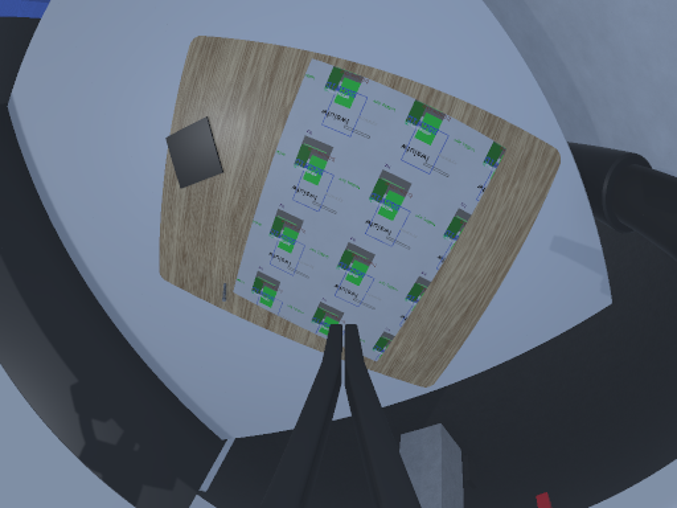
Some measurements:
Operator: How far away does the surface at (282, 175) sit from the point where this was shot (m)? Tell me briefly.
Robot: Around 0.315 metres.
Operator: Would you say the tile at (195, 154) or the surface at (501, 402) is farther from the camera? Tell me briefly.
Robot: The surface at (501, 402) is further away.
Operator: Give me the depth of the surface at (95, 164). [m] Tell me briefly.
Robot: Approximately 0.364 metres.
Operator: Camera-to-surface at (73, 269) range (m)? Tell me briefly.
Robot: Around 0.461 metres.
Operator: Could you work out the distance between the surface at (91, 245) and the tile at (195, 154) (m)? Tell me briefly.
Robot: I'd say 0.312 metres.
